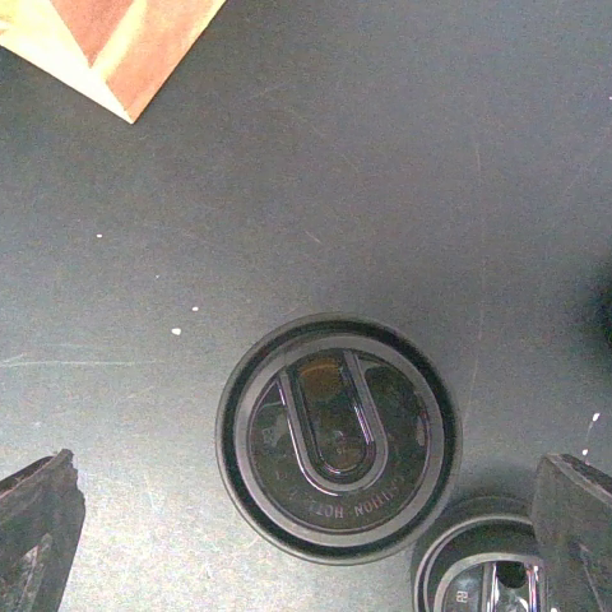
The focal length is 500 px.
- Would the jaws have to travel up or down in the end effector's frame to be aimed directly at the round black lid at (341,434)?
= down
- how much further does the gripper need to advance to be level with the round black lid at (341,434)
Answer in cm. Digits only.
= 6.5
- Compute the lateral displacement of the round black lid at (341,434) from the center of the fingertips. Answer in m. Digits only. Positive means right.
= 0.013
